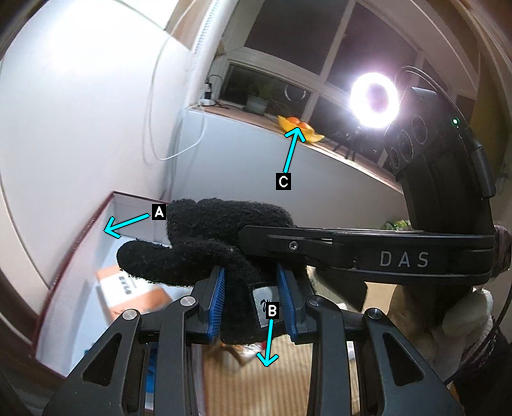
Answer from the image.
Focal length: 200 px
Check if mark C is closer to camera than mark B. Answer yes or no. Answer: No
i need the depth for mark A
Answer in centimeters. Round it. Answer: 27
